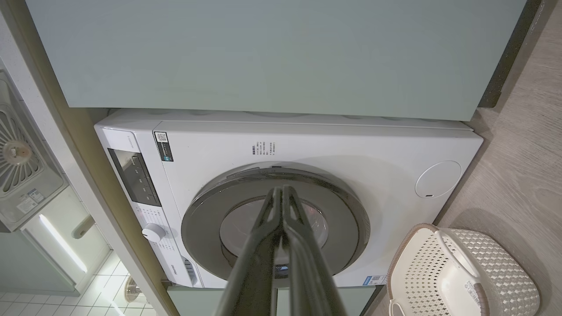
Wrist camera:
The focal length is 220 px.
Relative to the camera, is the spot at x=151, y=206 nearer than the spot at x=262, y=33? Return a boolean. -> false
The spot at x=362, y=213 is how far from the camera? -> around 506 millimeters
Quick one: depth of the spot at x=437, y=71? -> around 382 millimeters
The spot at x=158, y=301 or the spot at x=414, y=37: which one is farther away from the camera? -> the spot at x=158, y=301
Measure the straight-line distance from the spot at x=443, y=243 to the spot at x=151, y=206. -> around 666 millimeters
